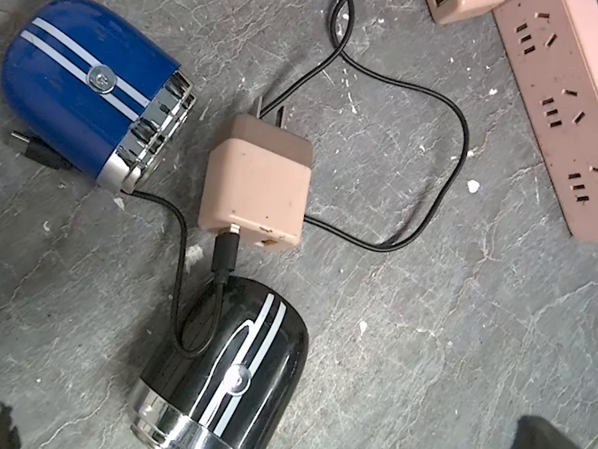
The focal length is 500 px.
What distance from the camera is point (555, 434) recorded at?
9.3 centimetres

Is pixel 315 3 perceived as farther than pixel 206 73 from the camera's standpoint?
Yes

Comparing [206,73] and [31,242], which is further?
[206,73]

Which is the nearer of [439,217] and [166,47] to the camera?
[166,47]

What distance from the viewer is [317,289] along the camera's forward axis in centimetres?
24.7

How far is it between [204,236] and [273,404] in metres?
0.07

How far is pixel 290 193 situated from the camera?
20.6 centimetres

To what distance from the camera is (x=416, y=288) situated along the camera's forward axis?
0.880ft

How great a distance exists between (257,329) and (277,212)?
44 mm

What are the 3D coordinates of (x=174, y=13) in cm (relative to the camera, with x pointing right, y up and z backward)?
(-5.9, 9.3, -22.5)

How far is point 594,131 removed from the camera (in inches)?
10.89

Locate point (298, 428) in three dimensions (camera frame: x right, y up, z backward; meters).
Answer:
(-0.002, -0.085, -0.240)

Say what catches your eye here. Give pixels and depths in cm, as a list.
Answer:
- loose black shaver (223, 380): 19.3 cm
- blue shaver (92, 92): 17.9 cm
- pink power strip (559, 51): 27.5 cm
- pink charger (256, 193): 20.0 cm

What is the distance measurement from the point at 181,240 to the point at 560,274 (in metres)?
0.22

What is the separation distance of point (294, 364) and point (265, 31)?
14.6 centimetres

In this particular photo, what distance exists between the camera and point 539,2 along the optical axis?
274 mm

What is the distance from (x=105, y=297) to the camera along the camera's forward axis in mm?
209

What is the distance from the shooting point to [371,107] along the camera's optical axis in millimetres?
264
